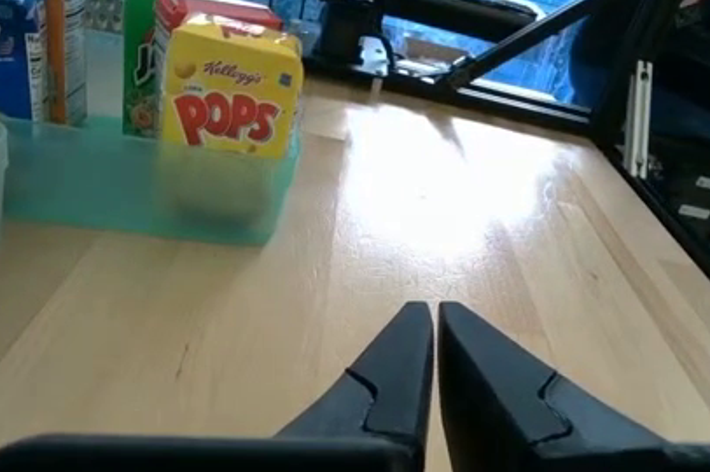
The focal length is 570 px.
the yellow carton at [229, 62] est. width:
8 cm
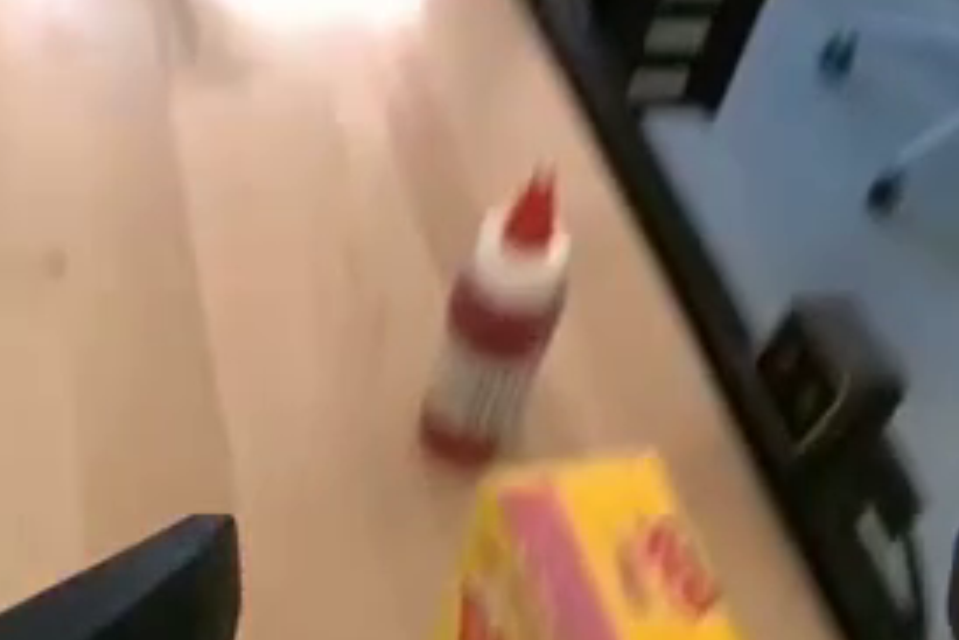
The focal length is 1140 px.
the bottle at [512, 285] est. width:
3 cm
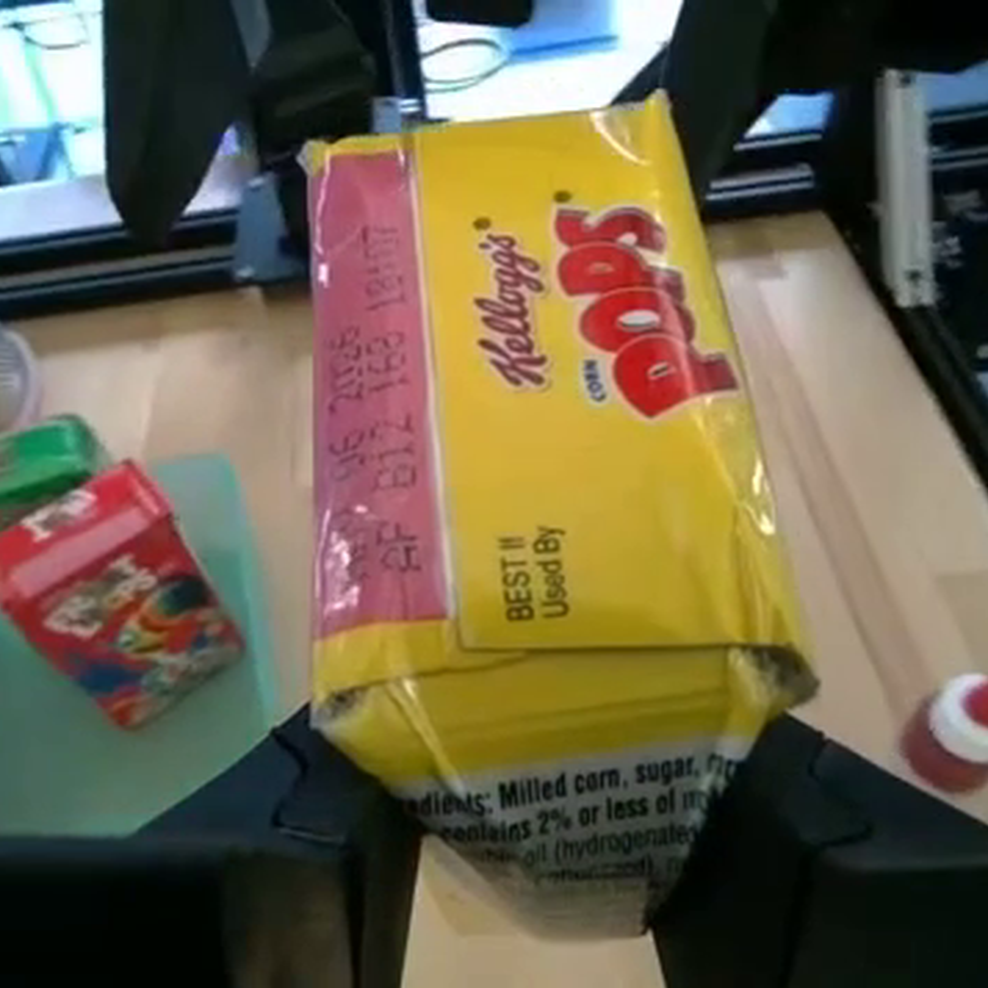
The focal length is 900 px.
the box at [95, 579] est. width:
7 cm
